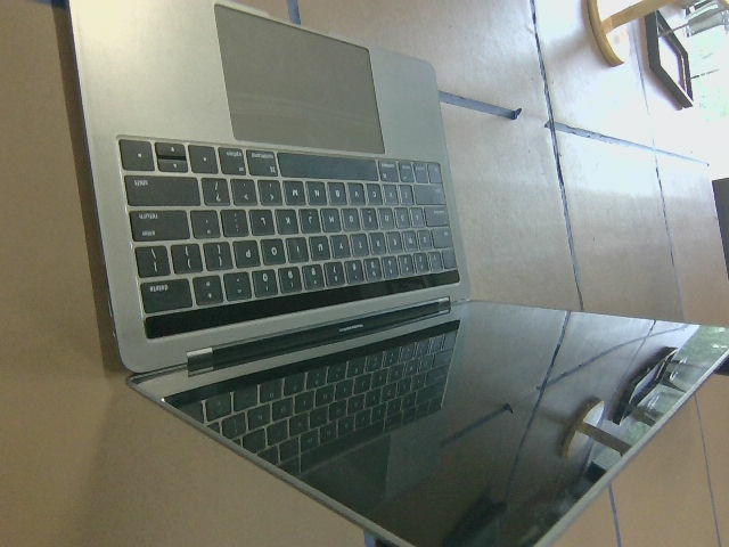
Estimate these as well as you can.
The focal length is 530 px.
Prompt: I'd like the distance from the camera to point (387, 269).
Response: It's 15.8 inches away.

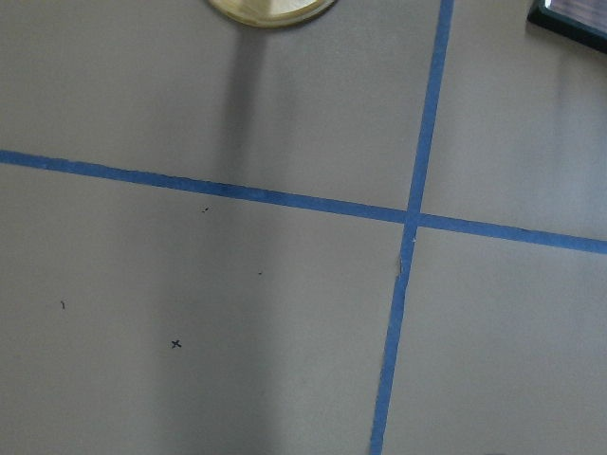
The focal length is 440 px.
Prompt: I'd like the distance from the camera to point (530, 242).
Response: It's 13.4 inches away.

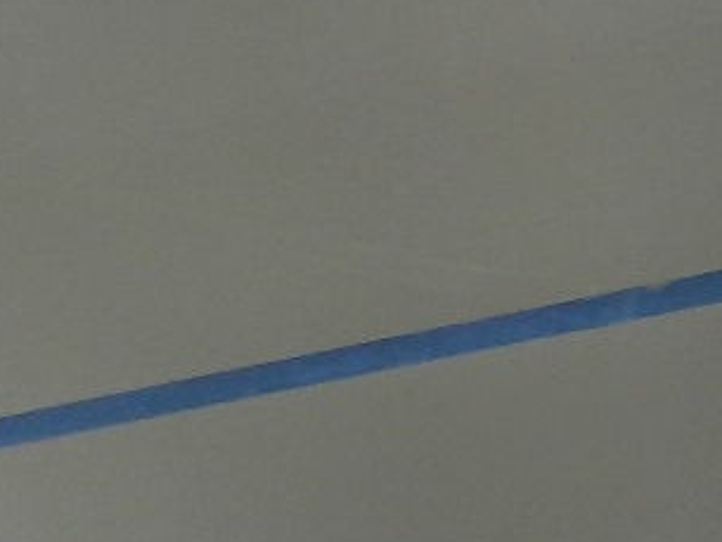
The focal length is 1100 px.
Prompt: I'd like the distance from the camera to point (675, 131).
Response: It's 13.2 inches away.

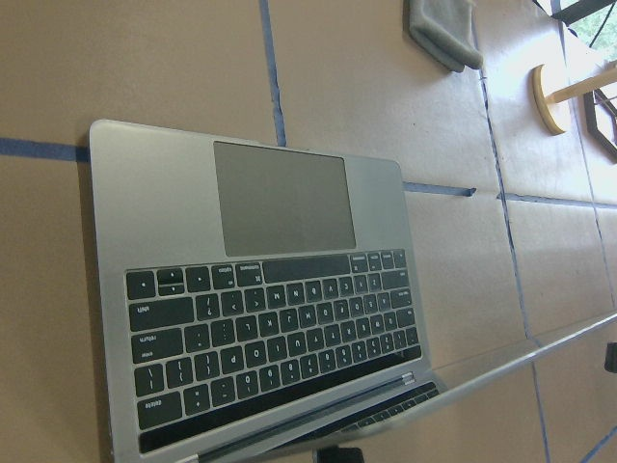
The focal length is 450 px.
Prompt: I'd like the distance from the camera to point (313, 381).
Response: It's 13.6 inches away.

